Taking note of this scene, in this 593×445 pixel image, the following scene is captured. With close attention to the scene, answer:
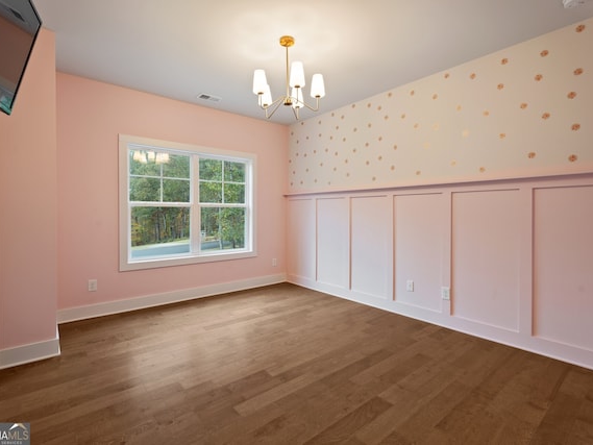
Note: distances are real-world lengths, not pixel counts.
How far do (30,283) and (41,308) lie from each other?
22cm

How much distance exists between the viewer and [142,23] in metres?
2.38

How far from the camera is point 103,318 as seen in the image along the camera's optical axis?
11.1 feet

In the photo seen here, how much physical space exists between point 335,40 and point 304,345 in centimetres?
269

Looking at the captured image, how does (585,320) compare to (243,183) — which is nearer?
(585,320)

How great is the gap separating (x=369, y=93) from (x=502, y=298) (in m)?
2.69

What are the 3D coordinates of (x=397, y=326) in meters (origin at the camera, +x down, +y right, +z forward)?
(1.10, 1.06, 3.16)

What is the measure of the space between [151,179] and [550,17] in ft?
14.0

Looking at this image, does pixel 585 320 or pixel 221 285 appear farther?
pixel 221 285

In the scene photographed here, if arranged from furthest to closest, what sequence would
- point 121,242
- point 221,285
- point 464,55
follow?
point 221,285, point 121,242, point 464,55

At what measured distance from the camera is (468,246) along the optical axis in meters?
3.00

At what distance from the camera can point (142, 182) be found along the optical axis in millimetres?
3827

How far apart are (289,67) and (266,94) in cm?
70

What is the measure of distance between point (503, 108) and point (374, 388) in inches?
105

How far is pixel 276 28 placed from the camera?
2430mm

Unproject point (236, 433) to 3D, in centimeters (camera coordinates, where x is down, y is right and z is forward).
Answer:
(113, -33, 162)

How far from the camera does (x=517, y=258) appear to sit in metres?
2.68

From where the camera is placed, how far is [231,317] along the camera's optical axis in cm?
341

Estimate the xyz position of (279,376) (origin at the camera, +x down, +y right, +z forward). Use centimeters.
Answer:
(112, -12, 218)

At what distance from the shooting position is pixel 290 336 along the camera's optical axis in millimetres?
2896

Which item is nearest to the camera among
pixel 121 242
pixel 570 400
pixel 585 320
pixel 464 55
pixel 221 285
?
pixel 570 400

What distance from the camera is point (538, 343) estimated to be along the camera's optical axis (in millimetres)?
2565
